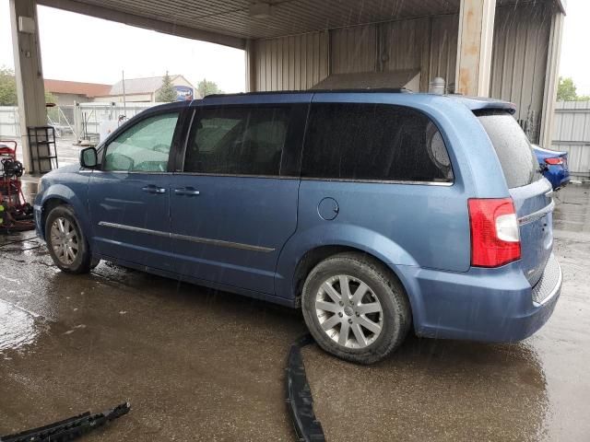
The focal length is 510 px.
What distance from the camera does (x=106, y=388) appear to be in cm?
304

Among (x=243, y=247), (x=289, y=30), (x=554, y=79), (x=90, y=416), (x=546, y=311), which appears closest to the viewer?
(x=90, y=416)

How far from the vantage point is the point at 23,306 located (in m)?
4.35

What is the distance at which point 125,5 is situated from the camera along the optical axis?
14.7m

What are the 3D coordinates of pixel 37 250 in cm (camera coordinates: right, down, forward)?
(-317, 37, 622)

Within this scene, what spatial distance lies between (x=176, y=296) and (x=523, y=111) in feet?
44.7

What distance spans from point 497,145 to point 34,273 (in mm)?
4655

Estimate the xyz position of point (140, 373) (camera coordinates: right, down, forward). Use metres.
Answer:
(-0.98, 0.97, 3.22)

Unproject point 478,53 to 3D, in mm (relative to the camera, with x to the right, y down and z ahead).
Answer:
(2392, -2176, 6574)

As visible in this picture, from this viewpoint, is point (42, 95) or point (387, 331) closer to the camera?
point (387, 331)

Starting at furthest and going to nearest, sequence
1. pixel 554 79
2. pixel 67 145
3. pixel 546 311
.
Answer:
pixel 67 145 → pixel 554 79 → pixel 546 311

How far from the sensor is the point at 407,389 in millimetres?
3062

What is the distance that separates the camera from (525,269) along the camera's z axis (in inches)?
118

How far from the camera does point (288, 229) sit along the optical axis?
3.52 metres

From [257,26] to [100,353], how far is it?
51.9 ft

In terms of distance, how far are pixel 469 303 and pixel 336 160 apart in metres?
1.23

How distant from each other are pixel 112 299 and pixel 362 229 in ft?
8.40

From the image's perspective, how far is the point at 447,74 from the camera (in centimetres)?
1600

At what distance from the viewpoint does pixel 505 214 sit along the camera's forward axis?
9.34 ft

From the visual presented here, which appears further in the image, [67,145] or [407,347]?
[67,145]

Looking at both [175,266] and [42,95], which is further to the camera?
[42,95]

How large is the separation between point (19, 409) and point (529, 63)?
15600 mm

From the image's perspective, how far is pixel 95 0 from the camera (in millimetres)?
14000
